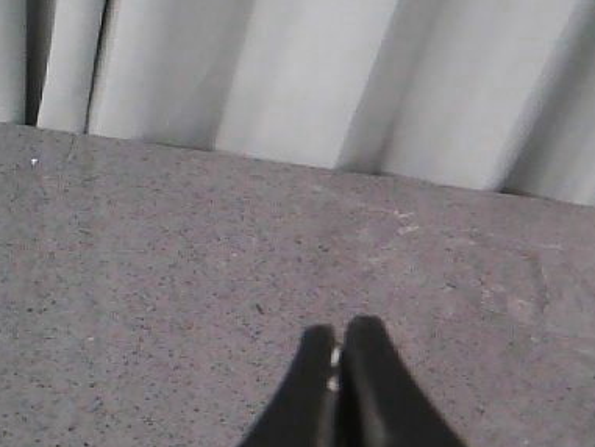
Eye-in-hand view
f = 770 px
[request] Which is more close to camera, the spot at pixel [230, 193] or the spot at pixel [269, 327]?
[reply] spot at pixel [269, 327]
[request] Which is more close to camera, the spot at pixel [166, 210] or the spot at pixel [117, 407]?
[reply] spot at pixel [117, 407]
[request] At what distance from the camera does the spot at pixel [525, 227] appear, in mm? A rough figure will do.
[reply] 751
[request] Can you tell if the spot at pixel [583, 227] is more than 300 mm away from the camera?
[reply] yes
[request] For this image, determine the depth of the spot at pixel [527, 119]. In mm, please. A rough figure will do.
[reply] 737
